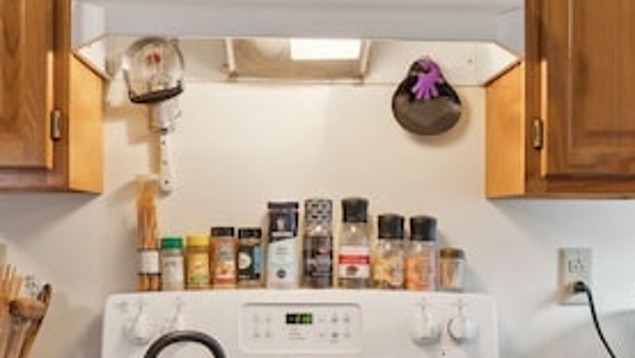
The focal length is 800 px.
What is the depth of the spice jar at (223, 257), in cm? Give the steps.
Edge pixels: (223, 226), (223, 288)
Real size ~ 13.0 cm
Size in the image = 288 - 226 = 62 px
Distance from the camera = focal length * real size / size in the image = 800 * 13.0 / 62 = 167.7 cm
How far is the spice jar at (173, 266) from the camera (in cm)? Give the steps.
Edge pixels: (171, 235), (171, 290)
Real size ~ 11.4 cm
Size in the image = 290 - 235 = 55 px
Distance from the camera = focal length * real size / size in the image = 800 * 11.4 / 55 = 165.8 cm
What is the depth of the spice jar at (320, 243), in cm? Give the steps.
Edge pixels: (318, 197), (317, 289)
Real size ~ 19.2 cm
Size in the image = sqrt((318 - 317)**2 + (289 - 197)**2) = 92 px
Distance from the camera = focal length * real size / size in the image = 800 * 19.2 / 92 = 167.0 cm
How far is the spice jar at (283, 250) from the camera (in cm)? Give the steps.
Edge pixels: (282, 201), (282, 288)
Real size ~ 18.3 cm
Size in the image = 288 - 201 = 87 px
Distance from the camera = focal length * real size / size in the image = 800 * 18.3 / 87 = 168.3 cm
